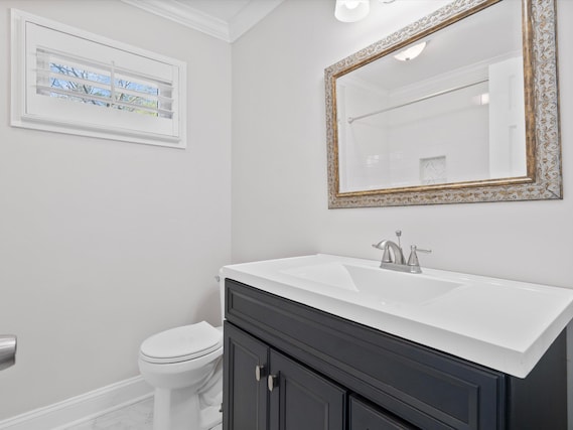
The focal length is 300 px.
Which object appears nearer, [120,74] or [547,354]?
[547,354]

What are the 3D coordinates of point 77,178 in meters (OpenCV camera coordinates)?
(-1.15, -0.20, 1.62)

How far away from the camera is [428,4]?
1176 mm

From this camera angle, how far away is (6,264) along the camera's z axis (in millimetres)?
1431

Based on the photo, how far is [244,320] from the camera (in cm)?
110

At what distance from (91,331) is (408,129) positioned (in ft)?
6.30

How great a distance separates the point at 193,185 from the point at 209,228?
0.32 metres

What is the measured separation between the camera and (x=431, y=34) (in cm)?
116

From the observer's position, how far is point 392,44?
1.27m

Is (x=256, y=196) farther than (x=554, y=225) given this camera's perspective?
Yes

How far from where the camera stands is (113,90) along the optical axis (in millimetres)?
1709

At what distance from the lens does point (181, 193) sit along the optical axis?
2.00 m

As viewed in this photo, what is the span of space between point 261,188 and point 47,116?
1.21m

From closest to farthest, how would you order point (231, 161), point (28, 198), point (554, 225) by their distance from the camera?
point (554, 225)
point (28, 198)
point (231, 161)

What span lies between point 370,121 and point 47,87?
5.29 feet

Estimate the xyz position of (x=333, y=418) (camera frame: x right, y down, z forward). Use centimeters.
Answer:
(12, 52, 78)

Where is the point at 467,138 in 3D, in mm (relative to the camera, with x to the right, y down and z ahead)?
(630, -267, 1091)

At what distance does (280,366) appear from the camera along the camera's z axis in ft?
3.07

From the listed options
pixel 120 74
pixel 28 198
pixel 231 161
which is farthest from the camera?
pixel 231 161

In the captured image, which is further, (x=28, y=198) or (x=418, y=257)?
(x=28, y=198)

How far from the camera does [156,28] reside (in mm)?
1902

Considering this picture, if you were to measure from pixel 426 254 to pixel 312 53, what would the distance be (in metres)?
1.17

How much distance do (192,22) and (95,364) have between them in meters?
2.22
